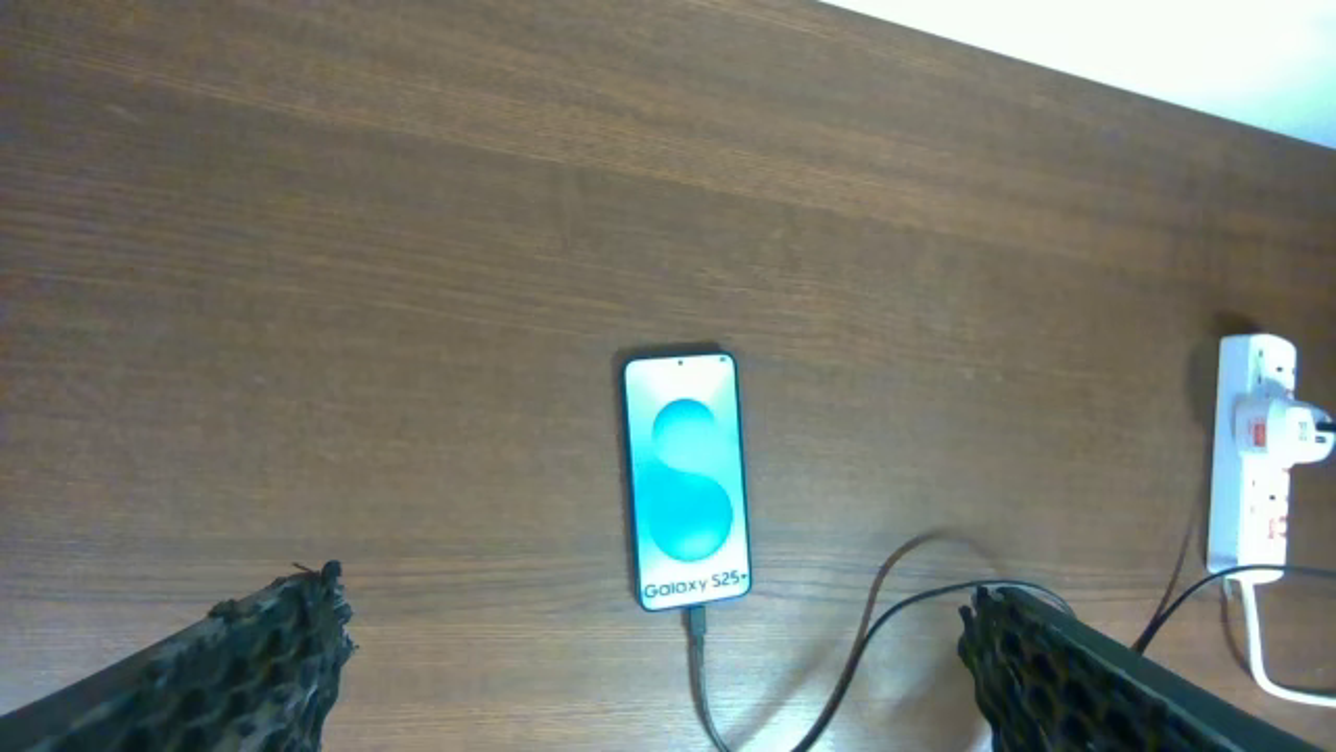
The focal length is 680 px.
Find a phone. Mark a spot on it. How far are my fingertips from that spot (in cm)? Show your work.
Where the fingertips would meet: at (663, 619), depth ≈ 9.5 cm
Phone: at (679, 387), depth ≈ 42.8 cm
Ahead = object depth - fingertip depth = 42.8 - 9.5 = 33.3 cm
Right of the fingertips ≈ 0.7 cm
Down from the fingertips ≈ -2.8 cm
Distance = sqrt(ahead^2 + right^2 + down^2) = sqrt(33.3^2 + 0.7^2 + (-2.8)^2) = 33.4 cm
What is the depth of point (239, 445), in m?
0.365
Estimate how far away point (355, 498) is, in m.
0.381
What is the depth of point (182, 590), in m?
0.355
